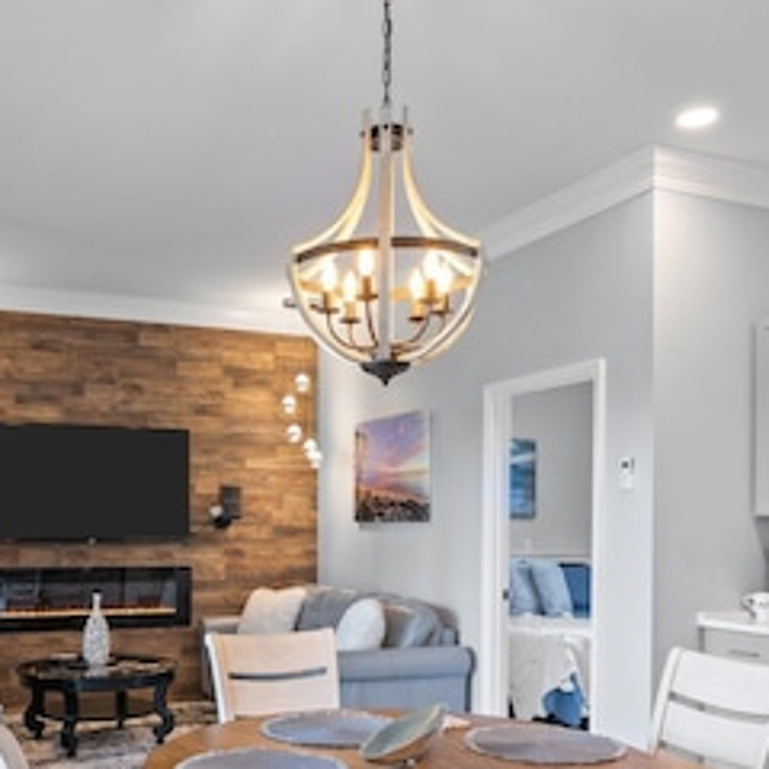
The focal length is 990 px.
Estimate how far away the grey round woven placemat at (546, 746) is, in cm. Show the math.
Edge pixels: (465, 739), (627, 751)
Physical size ≈ 37.3 cm
Apparent size = √((627 - 465)² + (751 - 739)²) = 162 px
Distance = focal length × physical size / apparent size = 990 × 37.3 / 162 = 227.9 cm
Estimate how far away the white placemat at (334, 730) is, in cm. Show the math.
Edge pixels: (262, 723), (386, 723)
Physical size ≈ 30.5 cm
Apparent size = 386 - 262 = 124 px
Distance = focal length × physical size / apparent size = 990 × 30.5 / 124 = 243.5 cm
